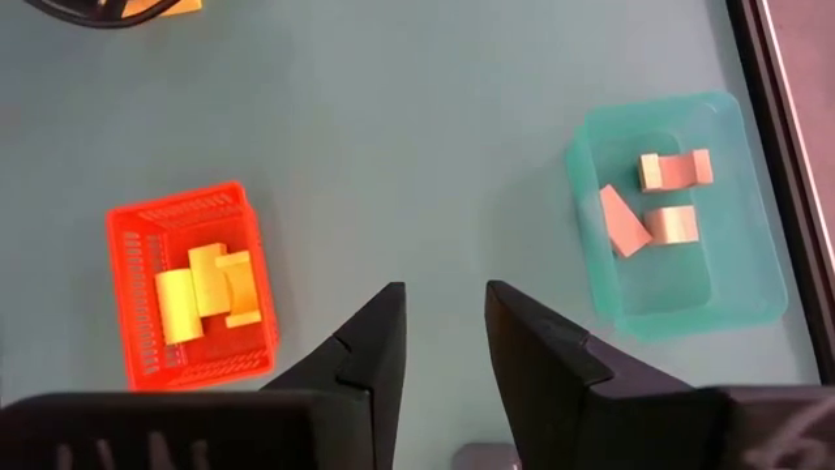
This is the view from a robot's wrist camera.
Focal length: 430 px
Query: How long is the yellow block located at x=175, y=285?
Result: Roughly 6.0 cm at its longest.
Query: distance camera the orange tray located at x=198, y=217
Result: Roughly 37.4 cm.
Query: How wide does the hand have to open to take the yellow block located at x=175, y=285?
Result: About 2.7 cm, judging by the image.
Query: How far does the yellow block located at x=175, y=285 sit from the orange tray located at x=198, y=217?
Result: It's about 6.2 cm.
